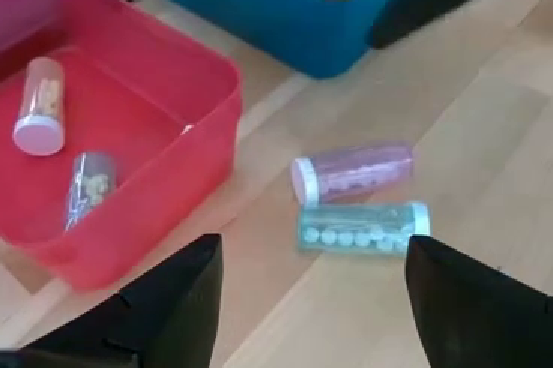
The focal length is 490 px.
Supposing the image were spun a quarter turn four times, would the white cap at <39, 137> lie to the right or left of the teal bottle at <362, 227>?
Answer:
left
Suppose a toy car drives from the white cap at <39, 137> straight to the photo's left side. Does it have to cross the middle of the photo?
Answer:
no
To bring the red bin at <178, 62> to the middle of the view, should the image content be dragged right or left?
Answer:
right
